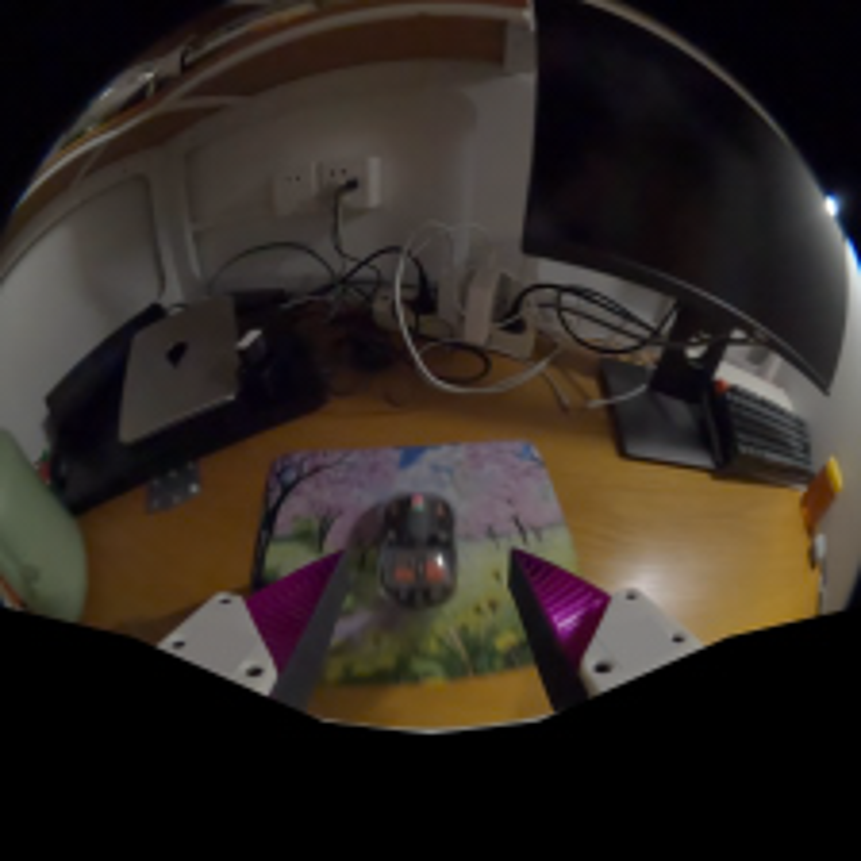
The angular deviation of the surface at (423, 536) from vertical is 78 degrees.
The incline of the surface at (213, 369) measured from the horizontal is 6 degrees.
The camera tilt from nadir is 43 degrees.
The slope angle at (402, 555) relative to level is 11 degrees.
